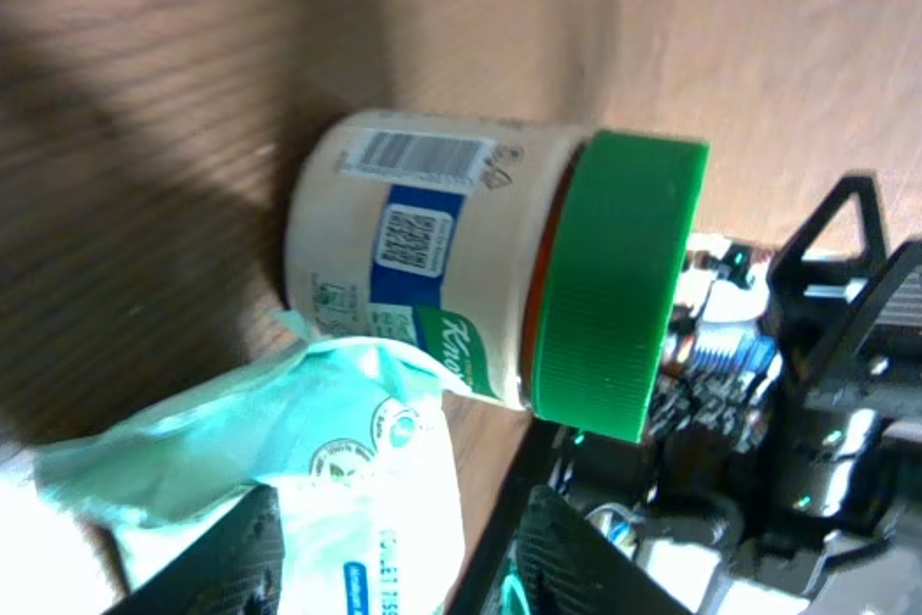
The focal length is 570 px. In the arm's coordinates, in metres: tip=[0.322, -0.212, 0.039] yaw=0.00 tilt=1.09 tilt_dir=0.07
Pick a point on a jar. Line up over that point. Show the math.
Jar: pixel (488, 233)
Where the gripper would land: (371, 509)
Offset right in the picture ~ 0.033 m
Offset up in the picture ~ 0.041 m
Picture right, in the arm's axes = (cos(yaw), sin(yaw)) = (cos(0.00), sin(0.00)) = (1.000, 0.000)
Picture up, in the arm's axes = (-sin(yaw), cos(yaw)) = (0.000, 1.000)
Move = offset right * picture right + offset up * picture up = 0.033 * (1.000, 0.000) + 0.041 * (0.000, 1.000) = (0.033, 0.041) m
Goal = tip + move = (0.322, -0.212) + (0.033, 0.041) = (0.355, -0.171) m
Distance to move = sqrt(0.033**2 + 0.041**2) = 0.053 m
Lined up before moving (within 0.02 m)? 0.053 >= 0.02, so no
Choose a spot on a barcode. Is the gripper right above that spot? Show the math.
Barcode: pixel (440, 160)
Where the gripper would land: (371, 509)
Offset right in the picture ~ 0.041 m
Offset up in the picture ~ 0.053 m
Picture right, in the arm's axes = (cos(yaw), sin(yaw)) = (cos(0.00), sin(0.00)) = (1.000, 0.000)
Picture up, in the arm's axes = (-sin(yaw), cos(yaw)) = (0.000, 1.000)
Move = offset right * picture right + offset up * picture up = 0.041 * (1.000, 0.000) + 0.053 * (0.000, 1.000) = (0.041, 0.053) m
Goal = tip + move = (0.322, -0.212) + (0.041, 0.053) = (0.363, -0.159) m
Distance to move = sqrt(0.041**2 + 0.053**2) = 0.067 m
Lined up (within 0.02 m)? 0.067 >= 0.02, so no
